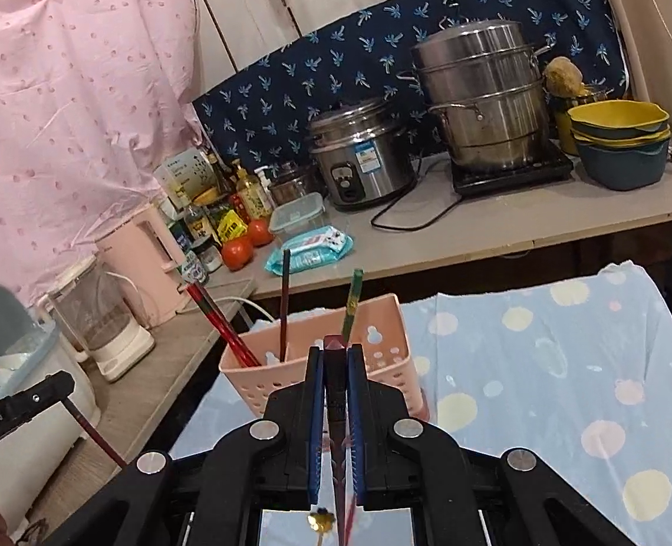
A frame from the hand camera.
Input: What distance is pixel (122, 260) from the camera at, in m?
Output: 0.683 m.
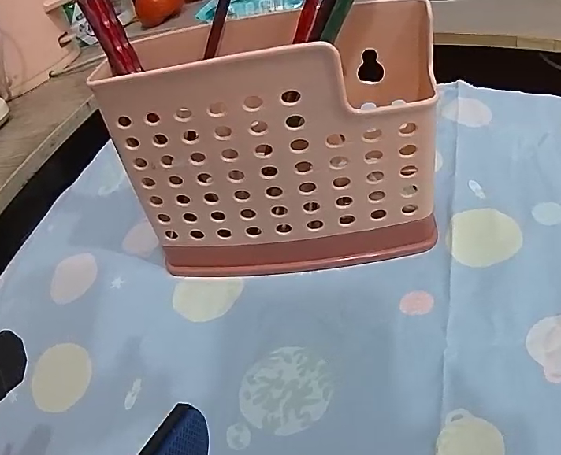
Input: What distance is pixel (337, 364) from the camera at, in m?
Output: 0.249 m.
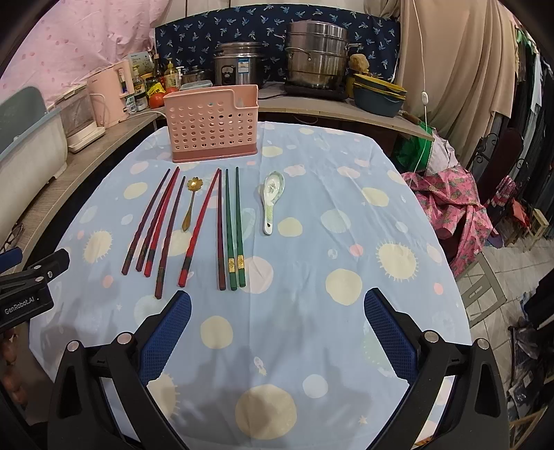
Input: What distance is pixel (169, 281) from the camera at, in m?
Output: 0.225 m.
